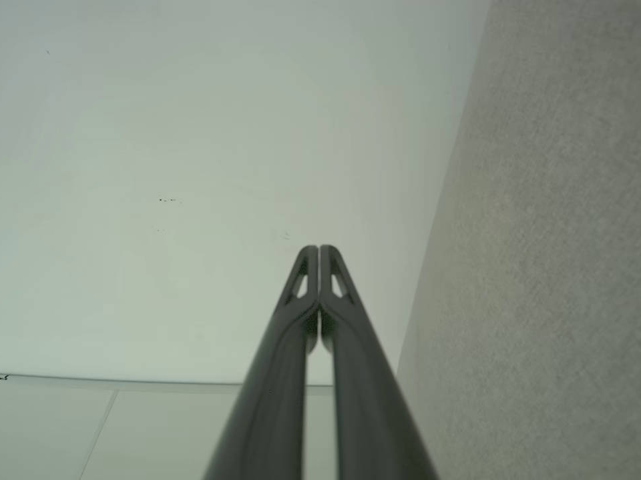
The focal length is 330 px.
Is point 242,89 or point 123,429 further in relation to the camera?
point 123,429

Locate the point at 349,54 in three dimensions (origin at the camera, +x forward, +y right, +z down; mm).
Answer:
(519, 47, -300)

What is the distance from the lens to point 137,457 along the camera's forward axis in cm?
81.1

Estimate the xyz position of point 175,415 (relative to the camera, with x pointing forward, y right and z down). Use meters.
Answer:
(0.946, -0.424, 0.515)

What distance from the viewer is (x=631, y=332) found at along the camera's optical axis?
0.154 meters

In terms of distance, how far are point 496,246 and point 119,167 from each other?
694 mm

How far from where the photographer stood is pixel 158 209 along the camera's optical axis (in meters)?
0.712

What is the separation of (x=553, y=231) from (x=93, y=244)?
90.1 cm

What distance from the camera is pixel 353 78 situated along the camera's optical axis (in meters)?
0.541

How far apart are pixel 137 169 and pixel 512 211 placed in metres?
0.671

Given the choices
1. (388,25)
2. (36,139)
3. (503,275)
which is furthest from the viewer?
(36,139)

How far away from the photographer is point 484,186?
296 mm

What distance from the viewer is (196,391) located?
1046mm

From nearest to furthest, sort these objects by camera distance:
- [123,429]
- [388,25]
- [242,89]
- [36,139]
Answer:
1. [388,25]
2. [242,89]
3. [36,139]
4. [123,429]

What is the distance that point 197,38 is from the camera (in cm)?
51.6

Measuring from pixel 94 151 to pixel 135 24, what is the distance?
0.264 metres

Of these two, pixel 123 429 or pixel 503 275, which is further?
pixel 123 429

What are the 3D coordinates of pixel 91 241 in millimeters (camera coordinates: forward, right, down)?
(770, -551, 2)

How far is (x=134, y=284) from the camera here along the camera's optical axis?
0.850 m

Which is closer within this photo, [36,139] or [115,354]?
[36,139]

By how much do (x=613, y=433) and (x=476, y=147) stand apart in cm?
24.5

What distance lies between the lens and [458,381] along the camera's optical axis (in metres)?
0.344

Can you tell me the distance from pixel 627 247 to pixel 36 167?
91.7 centimetres
